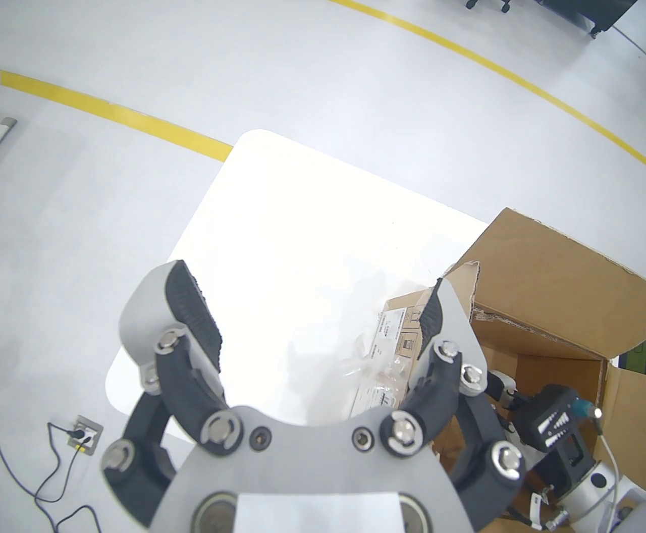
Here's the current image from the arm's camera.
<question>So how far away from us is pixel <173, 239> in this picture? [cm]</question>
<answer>106.0 centimetres</answer>
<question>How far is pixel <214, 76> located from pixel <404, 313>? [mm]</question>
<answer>1602 millimetres</answer>
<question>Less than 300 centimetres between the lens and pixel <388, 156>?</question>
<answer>yes</answer>
